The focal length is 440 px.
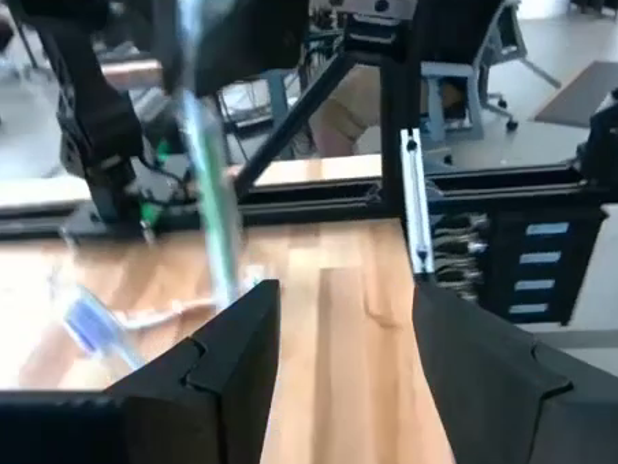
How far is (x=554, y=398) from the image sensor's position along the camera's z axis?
0.057 metres

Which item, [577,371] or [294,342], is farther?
[294,342]

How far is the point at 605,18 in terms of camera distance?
450.5cm

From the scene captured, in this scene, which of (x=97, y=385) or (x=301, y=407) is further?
(x=97, y=385)

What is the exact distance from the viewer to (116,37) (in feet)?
0.668

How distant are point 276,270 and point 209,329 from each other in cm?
40.5

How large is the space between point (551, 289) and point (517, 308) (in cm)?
5.0

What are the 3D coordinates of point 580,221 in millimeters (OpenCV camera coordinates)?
(318, -13, 517)

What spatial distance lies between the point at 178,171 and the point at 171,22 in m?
0.508

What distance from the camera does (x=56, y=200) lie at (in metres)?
0.649

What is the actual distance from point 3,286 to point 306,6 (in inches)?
20.09

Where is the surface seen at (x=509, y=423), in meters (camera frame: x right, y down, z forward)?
(0.030, 0.028, 0.065)

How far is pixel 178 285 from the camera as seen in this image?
48.1 cm

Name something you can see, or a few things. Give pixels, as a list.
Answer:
- blurred upright toothbrush handle (208, 186)

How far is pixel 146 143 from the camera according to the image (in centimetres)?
55.6

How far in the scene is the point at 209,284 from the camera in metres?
0.477

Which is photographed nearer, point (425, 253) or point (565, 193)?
point (425, 253)

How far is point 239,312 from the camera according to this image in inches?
3.38
